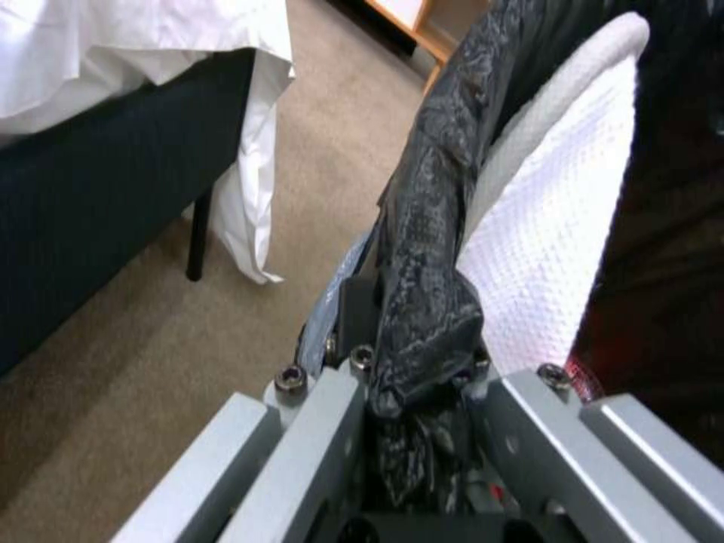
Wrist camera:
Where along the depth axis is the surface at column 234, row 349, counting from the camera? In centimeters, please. That's 61.5cm.
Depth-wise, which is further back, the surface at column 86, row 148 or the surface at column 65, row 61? Looks like the surface at column 86, row 148.
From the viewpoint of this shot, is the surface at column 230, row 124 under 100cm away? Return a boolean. True
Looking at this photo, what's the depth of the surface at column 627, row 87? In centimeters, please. Close to 12.1cm.
